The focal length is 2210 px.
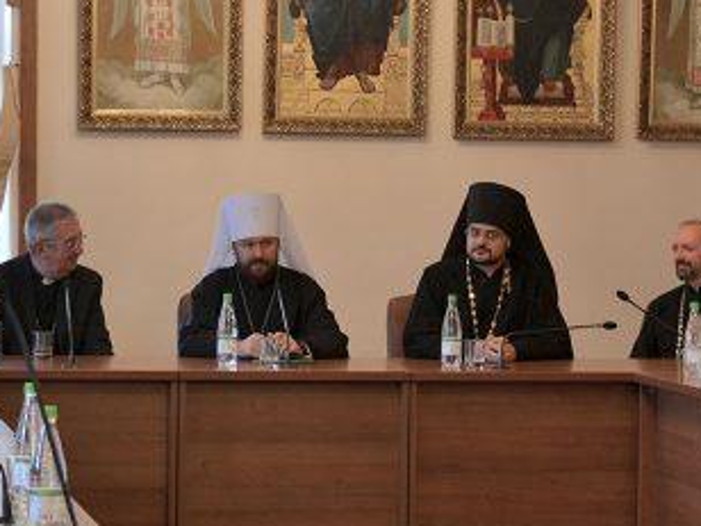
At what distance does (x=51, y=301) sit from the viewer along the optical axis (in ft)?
30.3

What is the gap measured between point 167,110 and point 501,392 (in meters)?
2.99

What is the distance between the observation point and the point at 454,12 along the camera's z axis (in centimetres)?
1072

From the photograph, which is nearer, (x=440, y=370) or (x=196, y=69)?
(x=440, y=370)

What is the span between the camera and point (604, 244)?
10966 mm

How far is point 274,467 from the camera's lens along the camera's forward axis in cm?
807

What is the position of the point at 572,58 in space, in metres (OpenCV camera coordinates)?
(1.09, -1.00, 10.83)

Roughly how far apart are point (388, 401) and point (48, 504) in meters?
3.67

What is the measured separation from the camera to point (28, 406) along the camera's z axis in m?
5.29

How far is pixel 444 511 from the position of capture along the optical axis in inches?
320

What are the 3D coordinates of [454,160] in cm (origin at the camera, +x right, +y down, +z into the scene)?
(51, -50, 1078)

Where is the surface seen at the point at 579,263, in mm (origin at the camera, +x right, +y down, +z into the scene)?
(1135, 0, 10958)

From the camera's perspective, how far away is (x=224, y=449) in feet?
26.4

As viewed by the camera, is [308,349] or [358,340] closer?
[308,349]

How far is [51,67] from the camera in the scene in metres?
10.4

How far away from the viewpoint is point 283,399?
8.07m

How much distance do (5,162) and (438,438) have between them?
123 inches

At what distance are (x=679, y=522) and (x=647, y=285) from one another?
3187mm

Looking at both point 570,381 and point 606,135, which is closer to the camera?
point 570,381

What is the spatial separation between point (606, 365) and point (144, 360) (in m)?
1.78

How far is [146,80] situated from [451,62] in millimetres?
1490
